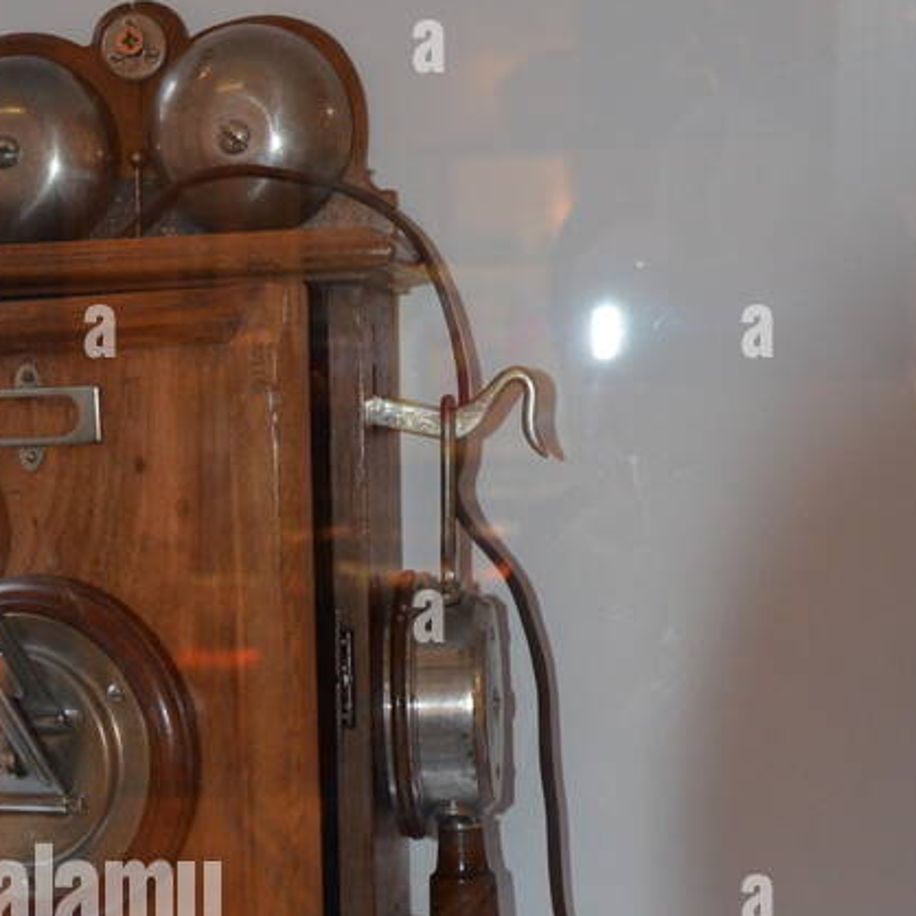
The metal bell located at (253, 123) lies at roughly 120 cm from the camera.
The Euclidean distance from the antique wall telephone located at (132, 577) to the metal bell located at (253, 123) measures 16 cm.
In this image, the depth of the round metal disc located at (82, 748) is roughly 118 cm.
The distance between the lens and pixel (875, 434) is 123 cm.
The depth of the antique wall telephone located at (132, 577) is 117 cm.
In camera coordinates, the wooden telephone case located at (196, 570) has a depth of 117 cm.
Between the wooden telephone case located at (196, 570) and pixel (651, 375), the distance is 18 cm.
